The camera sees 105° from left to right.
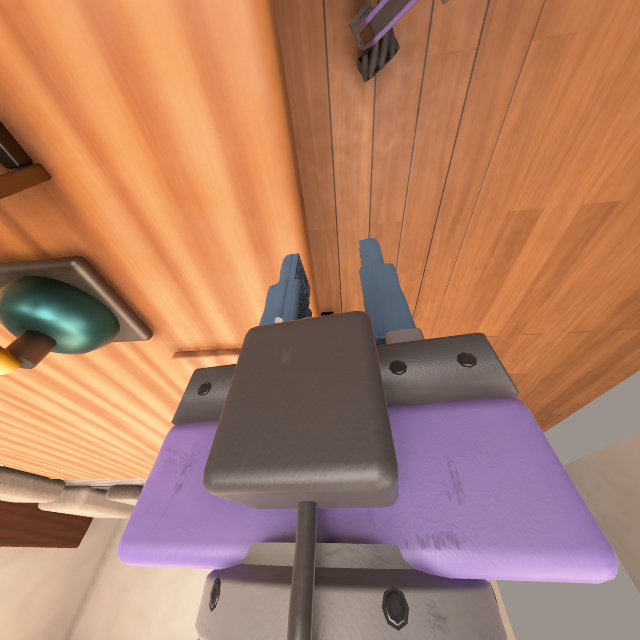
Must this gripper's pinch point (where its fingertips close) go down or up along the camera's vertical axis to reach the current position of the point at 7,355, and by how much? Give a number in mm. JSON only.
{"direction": "down", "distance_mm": 63}

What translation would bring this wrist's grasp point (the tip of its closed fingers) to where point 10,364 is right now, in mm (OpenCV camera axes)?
(-258, 71, 41)

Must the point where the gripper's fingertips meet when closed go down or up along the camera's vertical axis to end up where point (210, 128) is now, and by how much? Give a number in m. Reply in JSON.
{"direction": "up", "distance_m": 0.083}

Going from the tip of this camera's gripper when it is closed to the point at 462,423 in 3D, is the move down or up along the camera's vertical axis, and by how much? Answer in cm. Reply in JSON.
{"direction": "down", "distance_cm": 5.8}

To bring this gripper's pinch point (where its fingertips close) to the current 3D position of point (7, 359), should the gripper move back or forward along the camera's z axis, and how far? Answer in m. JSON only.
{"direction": "forward", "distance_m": 0.039}

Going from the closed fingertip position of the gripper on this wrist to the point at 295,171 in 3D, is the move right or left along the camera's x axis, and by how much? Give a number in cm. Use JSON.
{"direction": "left", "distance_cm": 2.6}

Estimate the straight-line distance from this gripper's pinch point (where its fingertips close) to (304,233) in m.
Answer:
0.068

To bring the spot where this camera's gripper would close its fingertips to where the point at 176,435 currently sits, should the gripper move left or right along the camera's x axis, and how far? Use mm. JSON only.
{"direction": "left", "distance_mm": 49}

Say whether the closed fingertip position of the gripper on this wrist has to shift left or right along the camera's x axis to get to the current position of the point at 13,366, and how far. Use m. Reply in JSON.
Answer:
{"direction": "left", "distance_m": 0.258}

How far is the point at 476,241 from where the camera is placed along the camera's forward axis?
100.8 centimetres

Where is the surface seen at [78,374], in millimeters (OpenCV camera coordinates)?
(-363, 82, 363)

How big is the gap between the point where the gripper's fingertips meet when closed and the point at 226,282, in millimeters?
127

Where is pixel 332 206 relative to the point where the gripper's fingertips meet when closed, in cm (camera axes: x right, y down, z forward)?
(3.9, -39.6, 76.2)

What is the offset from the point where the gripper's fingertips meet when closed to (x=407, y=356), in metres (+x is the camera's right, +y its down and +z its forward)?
(0.017, 0.045, -0.085)

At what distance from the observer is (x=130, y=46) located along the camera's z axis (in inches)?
4.93

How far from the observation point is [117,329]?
0.257m

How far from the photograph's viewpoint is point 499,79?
66.6 centimetres

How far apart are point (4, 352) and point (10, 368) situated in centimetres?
1.4
